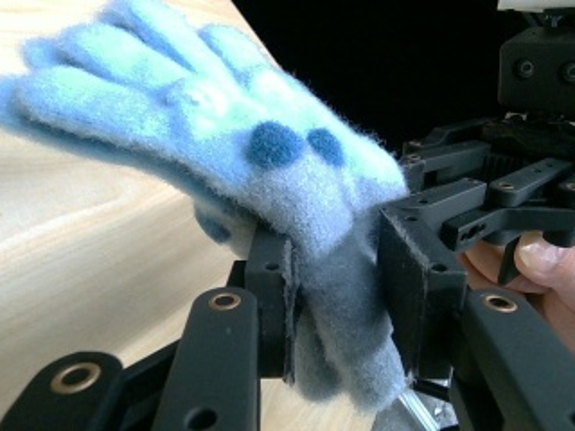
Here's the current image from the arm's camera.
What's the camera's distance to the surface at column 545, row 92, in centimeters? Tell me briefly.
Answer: Roughly 16.6 cm.
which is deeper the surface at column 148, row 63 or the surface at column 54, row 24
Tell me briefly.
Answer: The more distant is the surface at column 54, row 24.
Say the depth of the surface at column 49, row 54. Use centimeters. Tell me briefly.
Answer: About 8.9 cm.
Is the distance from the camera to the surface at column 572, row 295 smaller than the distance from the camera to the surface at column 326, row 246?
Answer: No
